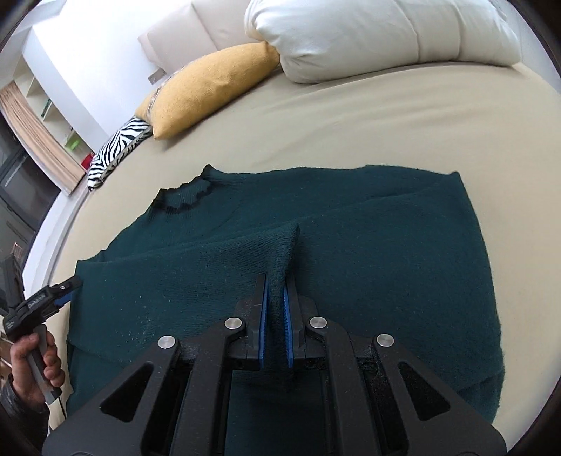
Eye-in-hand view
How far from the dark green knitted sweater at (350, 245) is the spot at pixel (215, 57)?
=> Approx. 61.9 cm
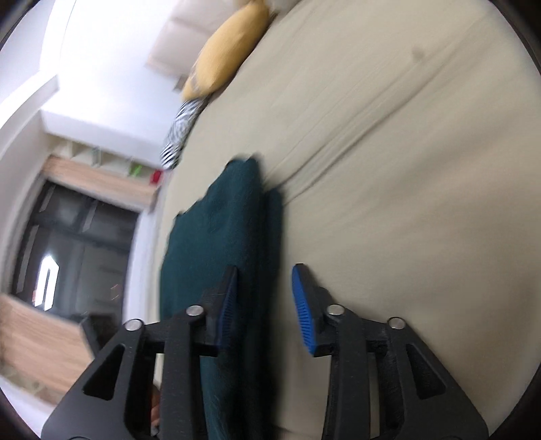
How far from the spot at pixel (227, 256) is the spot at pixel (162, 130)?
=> Approx. 237.3 cm
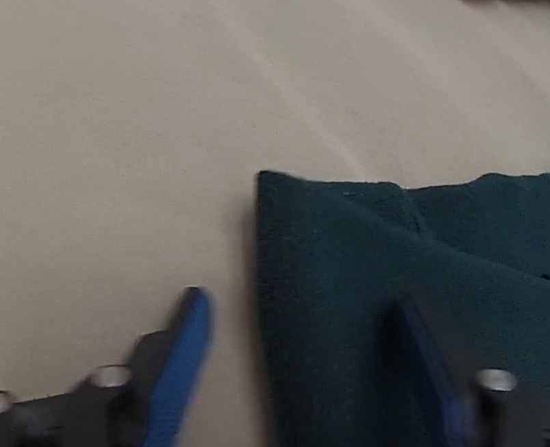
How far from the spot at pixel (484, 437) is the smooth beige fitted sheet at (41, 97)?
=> Approx. 17.9 cm
